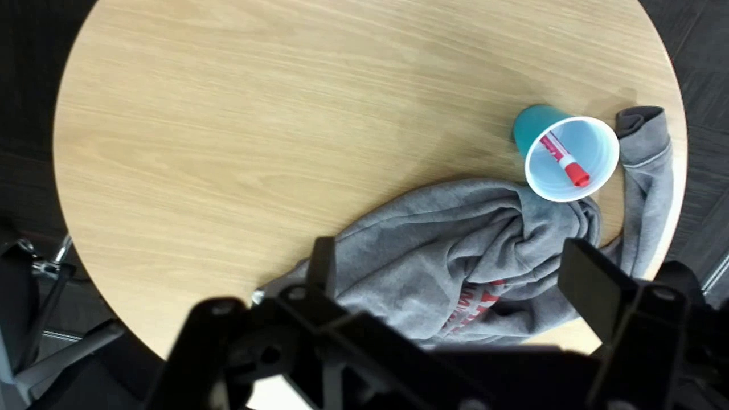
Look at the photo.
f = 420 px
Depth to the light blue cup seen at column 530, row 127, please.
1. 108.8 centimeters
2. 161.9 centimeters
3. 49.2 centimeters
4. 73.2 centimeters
3
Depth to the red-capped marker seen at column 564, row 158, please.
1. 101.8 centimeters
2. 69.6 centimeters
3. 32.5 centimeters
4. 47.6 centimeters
4
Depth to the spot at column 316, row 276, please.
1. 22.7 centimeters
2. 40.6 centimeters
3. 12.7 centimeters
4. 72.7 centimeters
3
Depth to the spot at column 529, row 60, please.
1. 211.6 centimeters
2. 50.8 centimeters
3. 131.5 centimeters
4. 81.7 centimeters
2
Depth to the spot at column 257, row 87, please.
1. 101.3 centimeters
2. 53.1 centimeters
2
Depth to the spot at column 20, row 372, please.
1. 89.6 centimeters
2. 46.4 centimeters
1
